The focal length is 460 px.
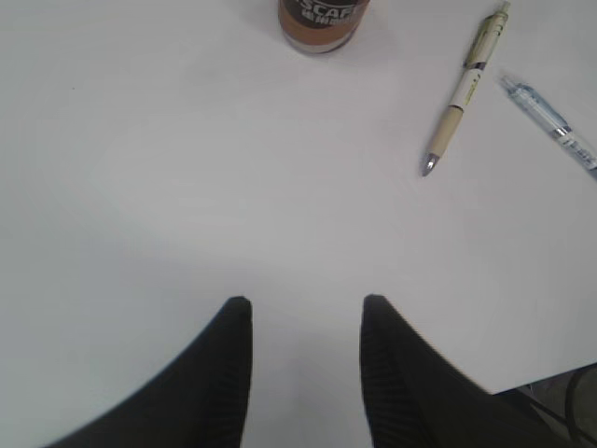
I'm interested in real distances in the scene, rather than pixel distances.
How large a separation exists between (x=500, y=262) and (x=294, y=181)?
160mm

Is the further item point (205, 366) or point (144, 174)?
point (144, 174)

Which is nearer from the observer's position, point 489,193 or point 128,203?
point 128,203

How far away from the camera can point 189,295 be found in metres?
0.302

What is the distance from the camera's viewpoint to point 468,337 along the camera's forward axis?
12.72 inches

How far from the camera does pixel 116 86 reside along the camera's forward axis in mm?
311

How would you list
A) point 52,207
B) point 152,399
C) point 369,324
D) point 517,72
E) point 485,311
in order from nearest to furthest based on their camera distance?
point 152,399, point 369,324, point 52,207, point 485,311, point 517,72

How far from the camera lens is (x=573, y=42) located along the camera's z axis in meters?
0.360

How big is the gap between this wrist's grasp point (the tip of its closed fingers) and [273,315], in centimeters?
19.2

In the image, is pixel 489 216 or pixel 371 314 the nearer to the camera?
pixel 371 314

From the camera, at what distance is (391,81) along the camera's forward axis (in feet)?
1.107

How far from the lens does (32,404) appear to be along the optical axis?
0.283 m

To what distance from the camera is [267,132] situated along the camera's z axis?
1.053ft

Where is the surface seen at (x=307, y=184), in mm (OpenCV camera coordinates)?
(6, -17, 321)

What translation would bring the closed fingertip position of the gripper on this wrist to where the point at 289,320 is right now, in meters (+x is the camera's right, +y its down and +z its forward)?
(-0.008, 0.044, 0.188)

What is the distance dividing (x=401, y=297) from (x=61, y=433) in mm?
233

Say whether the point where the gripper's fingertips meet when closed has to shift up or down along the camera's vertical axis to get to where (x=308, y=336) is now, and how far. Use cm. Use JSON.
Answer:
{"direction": "down", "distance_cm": 5.4}

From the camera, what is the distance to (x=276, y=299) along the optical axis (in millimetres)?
309

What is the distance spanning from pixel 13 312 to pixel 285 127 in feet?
0.690

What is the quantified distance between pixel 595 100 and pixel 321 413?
310 millimetres

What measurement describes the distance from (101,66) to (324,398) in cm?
26.7

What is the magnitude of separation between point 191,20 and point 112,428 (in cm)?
30.8

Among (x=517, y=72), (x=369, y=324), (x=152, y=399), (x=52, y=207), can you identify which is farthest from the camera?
(x=517, y=72)

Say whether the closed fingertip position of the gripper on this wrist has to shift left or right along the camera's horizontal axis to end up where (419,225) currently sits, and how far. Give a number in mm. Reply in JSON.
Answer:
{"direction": "right", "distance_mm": 84}

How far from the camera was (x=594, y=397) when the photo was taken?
1.115 ft

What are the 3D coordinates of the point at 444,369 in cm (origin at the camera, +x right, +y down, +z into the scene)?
(2.6, 2.9, 8.3)

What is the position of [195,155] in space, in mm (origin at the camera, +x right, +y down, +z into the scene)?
(-70, -36, 313)
